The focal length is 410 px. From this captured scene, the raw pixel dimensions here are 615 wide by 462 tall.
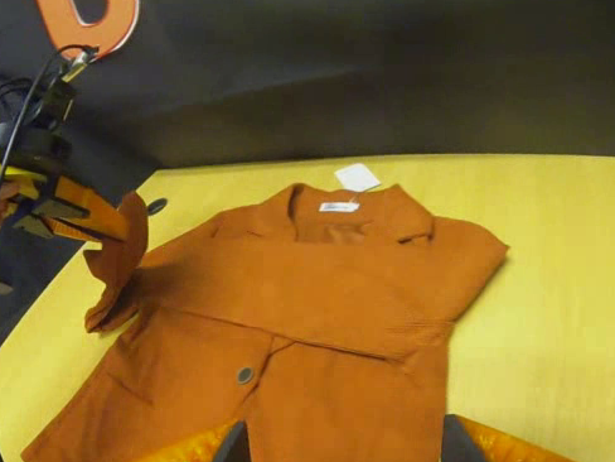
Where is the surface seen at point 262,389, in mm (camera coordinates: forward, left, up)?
(361, 46, -171)

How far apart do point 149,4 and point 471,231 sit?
1.924 feet

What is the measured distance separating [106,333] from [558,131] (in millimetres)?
717

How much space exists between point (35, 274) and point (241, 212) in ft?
2.544

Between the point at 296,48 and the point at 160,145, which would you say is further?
the point at 160,145

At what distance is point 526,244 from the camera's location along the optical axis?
40.3 centimetres

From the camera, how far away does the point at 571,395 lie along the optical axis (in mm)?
253

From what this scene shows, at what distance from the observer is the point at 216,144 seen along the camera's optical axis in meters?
0.745

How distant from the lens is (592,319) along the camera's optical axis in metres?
0.298

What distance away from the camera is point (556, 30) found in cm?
34.8

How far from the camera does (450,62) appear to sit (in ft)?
1.468

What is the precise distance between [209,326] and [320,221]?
21.7 centimetres

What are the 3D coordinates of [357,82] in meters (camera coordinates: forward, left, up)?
(0.527, -0.065, 0.234)

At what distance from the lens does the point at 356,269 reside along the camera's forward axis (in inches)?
17.32

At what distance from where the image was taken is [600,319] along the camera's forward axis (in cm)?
29.4

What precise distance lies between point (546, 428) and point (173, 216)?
68.3 centimetres

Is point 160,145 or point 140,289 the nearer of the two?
point 140,289

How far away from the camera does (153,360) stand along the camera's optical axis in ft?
1.438

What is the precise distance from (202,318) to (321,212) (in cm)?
23.1

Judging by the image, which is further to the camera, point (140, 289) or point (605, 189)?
point (140, 289)

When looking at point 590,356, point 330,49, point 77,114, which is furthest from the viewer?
point 77,114

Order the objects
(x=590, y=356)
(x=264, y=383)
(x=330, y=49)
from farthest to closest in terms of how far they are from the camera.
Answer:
(x=330, y=49) > (x=264, y=383) > (x=590, y=356)

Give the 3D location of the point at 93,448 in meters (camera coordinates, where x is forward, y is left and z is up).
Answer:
(0.355, 0.253, -0.275)
